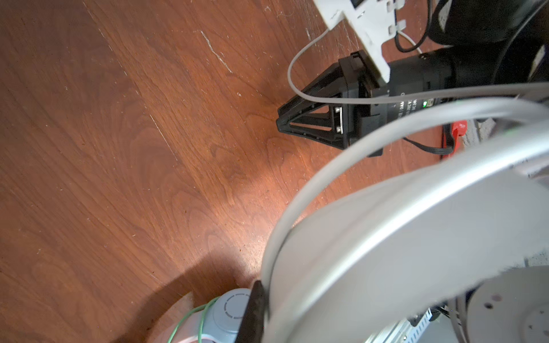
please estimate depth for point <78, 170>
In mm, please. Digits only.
189
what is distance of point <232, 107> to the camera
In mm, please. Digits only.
247
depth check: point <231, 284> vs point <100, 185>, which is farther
point <231, 284>
